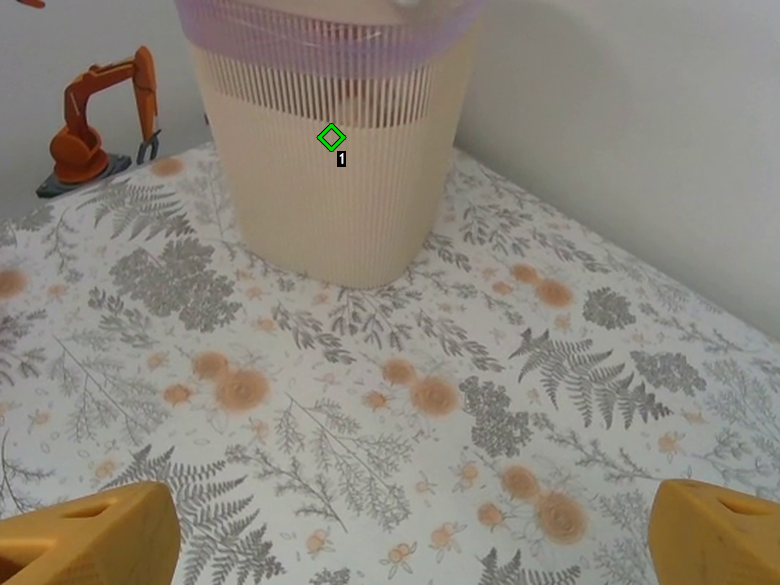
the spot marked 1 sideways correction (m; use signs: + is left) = 0.065
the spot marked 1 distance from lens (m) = 0.453
